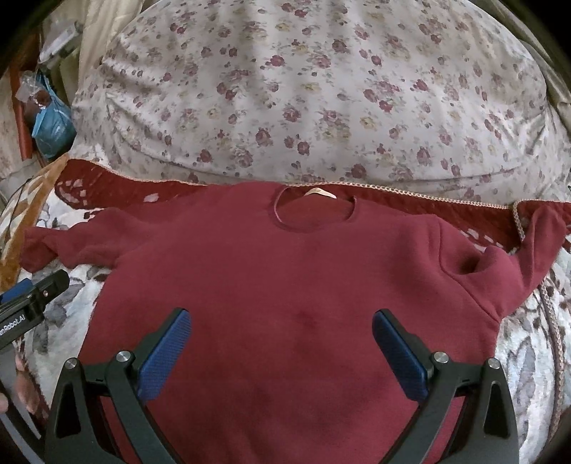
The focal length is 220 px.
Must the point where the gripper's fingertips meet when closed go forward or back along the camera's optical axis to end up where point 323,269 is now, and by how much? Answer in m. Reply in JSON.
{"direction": "forward", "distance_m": 0.058}

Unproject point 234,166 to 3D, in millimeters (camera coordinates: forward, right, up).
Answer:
(350, -81, 135)

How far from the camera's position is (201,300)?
168mm

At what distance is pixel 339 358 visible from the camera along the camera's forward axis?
0.424 ft

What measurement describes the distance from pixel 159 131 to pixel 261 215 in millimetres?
310

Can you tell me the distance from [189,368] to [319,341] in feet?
0.31

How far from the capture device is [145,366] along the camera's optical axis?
0.06 meters

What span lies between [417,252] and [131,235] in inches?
12.29

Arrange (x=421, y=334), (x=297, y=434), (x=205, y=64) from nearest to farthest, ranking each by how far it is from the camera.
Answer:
(x=297, y=434)
(x=421, y=334)
(x=205, y=64)

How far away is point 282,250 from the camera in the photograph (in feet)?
0.69

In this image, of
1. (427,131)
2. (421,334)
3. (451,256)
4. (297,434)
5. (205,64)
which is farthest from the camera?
(205,64)

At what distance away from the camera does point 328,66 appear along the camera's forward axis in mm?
262

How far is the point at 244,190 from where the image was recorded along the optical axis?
290mm

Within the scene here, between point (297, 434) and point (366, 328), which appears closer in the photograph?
point (297, 434)

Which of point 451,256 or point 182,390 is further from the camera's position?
point 451,256

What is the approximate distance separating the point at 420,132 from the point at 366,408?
1.202ft

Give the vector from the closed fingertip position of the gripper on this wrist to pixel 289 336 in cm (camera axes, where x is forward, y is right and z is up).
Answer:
(1.6, 0.4, -2.8)

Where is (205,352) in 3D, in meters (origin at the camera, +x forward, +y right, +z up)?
(0.137, -0.055, -0.076)

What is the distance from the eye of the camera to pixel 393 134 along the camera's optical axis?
276 millimetres

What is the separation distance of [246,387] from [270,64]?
42.4cm

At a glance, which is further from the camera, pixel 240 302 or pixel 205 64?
pixel 205 64

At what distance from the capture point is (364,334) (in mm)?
139

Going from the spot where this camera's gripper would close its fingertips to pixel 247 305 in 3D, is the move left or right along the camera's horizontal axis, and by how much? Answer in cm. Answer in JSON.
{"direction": "left", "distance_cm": 2.8}

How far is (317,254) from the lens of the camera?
0.659 ft

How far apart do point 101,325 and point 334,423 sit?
0.687 ft

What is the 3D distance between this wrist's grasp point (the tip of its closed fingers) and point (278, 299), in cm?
4.0

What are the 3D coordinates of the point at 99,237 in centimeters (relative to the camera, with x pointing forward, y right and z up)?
(22.5, -25.2, 1.1)
